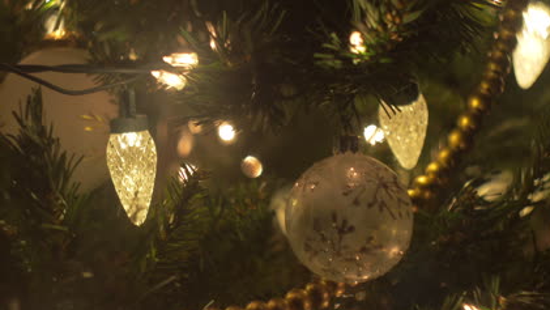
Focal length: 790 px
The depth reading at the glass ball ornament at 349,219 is 0.352 m.
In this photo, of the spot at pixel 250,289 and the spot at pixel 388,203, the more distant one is the spot at pixel 250,289.
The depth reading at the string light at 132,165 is 0.381 m.
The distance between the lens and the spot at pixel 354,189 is 0.355 m.
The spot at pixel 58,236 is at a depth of 0.356 m.
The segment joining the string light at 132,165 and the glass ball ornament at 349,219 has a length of 0.110 m.
